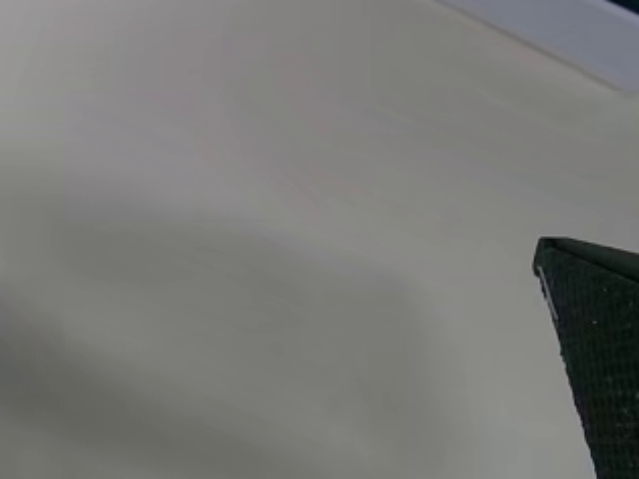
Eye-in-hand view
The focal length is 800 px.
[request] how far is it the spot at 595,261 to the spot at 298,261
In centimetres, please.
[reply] 7.5 cm
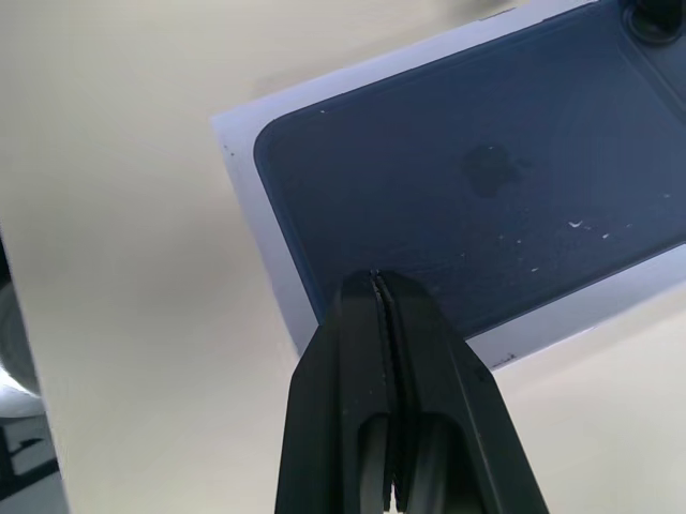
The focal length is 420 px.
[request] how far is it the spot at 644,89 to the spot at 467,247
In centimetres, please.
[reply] 7.0 cm
